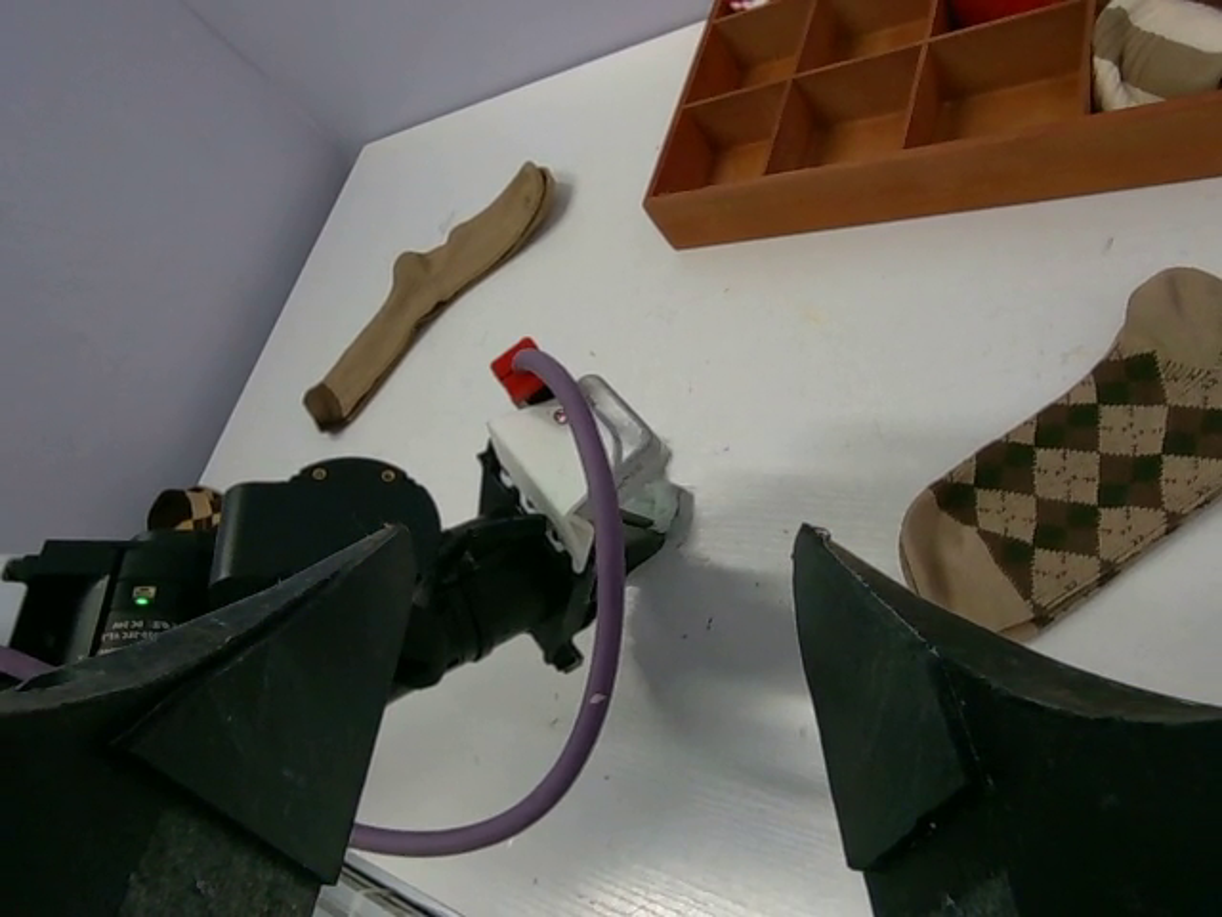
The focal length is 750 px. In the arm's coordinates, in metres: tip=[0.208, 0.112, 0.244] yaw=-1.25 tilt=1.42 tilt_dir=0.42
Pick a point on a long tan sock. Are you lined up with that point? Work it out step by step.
Long tan sock: pixel (1058, 505)
Spot straight below the gripper: (922, 728)
Error right in the picture ≈ 0.075 m
Error up in the picture ≈ 0.085 m
Picture right, in the arm's axes = (cos(yaw), sin(yaw)) = (cos(-1.25), sin(-1.25)) = (0.315, -0.949)
Picture up, in the arm's axes = (-sin(yaw), cos(yaw)) = (0.949, 0.315)
Move = error right × picture right + error up × picture up = 0.075 × (0.315, -0.949) + 0.085 × (0.949, 0.315) = (0.104, -0.044) m
New position = tip + move = (0.208, 0.112) + (0.104, -0.044) = (0.312, 0.068) m
Distance to move = √(0.104² + (-0.044)²) = 0.113 m
Lined up (within 0.02 m)? 0.113 ≥ 0.02, so no
